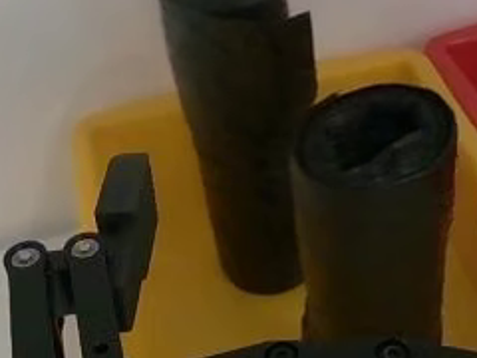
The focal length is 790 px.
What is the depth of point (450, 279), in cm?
36.4
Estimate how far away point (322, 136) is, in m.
0.221
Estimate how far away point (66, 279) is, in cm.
14.6
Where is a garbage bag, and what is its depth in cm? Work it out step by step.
Location: (376, 213)
Edge pixels: (294, 212), (451, 215)
Apparent size = √((451 − 294)² + (215 − 212)²) = 157 px
Actual size ≈ 4.5 cm
Distance from the camera = focal length × actual size ÷ apparent size = 790 × 4.5 ÷ 157 = 22.6 cm
